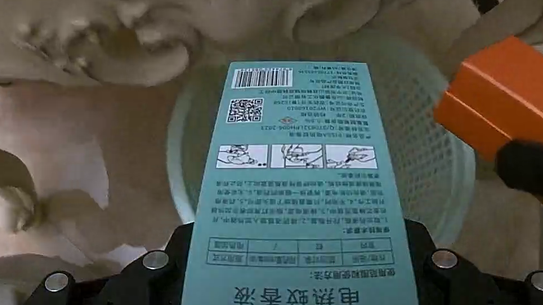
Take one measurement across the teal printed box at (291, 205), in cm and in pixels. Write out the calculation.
True span ≈ 4.5 cm
Opposite edges: (198, 205), (400, 205)
Span in pixels = 400 - 198 = 202 px
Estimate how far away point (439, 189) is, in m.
0.29
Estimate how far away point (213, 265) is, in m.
0.06
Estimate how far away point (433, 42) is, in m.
0.61
